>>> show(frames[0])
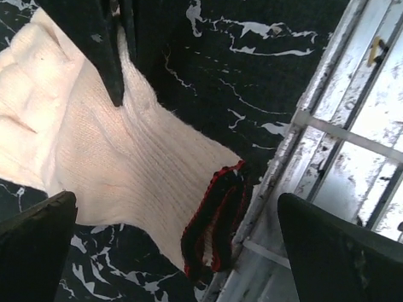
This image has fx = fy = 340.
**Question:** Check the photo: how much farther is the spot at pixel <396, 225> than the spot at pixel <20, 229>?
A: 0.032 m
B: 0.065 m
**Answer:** B

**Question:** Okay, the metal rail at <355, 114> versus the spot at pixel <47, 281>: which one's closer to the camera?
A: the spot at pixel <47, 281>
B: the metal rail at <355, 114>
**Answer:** A

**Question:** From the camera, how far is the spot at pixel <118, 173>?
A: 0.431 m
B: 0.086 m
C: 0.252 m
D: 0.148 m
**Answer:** D

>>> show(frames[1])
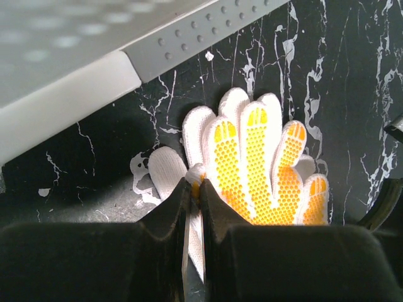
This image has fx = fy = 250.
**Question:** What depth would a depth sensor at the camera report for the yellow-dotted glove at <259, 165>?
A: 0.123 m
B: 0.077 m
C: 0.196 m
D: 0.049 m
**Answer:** C

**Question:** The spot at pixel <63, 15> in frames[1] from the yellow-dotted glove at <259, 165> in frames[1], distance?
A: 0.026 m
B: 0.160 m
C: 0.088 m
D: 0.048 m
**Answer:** B

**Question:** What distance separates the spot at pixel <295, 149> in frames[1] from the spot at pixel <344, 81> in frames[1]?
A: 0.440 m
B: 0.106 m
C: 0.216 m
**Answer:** B

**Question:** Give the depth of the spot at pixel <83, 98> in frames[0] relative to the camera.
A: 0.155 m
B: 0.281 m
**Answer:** A

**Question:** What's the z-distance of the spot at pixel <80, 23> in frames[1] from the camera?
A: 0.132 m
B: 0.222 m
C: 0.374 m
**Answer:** A

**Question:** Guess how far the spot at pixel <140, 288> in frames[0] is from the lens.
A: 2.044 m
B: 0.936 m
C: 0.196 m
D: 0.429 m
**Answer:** C

